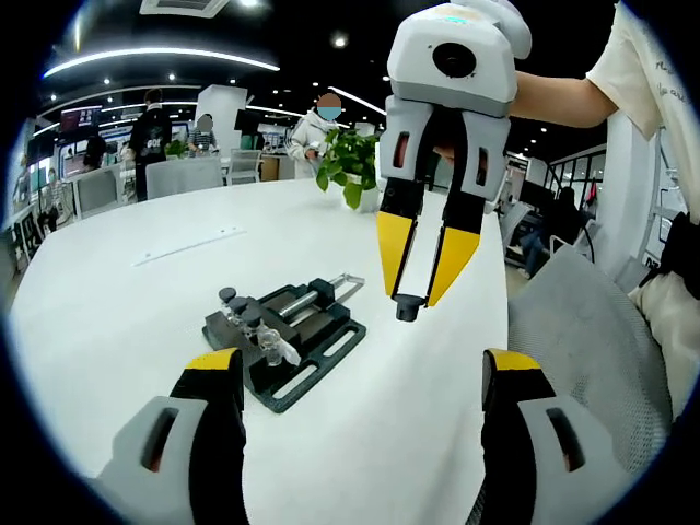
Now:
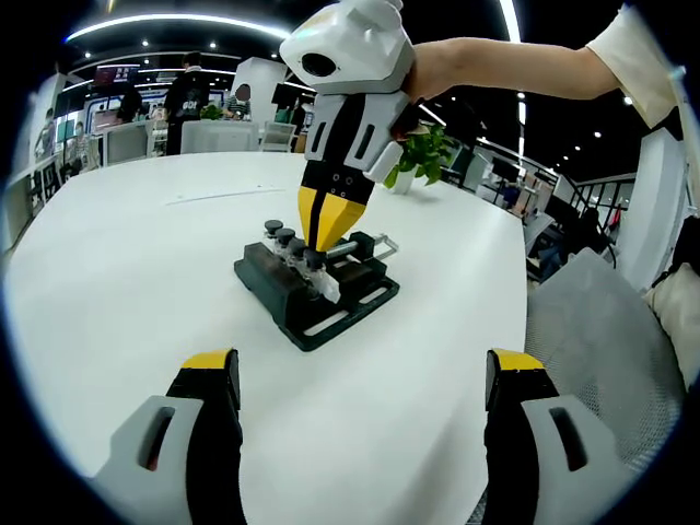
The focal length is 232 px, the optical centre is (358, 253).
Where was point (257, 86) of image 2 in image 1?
[219, 115]
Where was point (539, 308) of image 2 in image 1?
[521, 315]
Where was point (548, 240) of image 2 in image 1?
[527, 225]
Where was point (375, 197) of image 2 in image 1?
[341, 222]
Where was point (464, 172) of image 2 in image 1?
[433, 173]
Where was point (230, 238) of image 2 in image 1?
[197, 299]
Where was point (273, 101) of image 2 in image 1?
[236, 127]
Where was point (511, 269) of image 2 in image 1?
[489, 276]
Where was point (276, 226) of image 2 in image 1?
[229, 296]
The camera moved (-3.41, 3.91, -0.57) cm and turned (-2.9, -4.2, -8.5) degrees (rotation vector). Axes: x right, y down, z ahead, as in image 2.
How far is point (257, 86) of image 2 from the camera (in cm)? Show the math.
Same point in image 1: (219, 115)
Lens distortion: too large to triangulate
Depth: about 367.8 cm
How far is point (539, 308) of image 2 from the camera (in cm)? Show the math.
Same point in image 1: (521, 315)
Lens distortion: too large to triangulate
Depth: about 31.1 cm
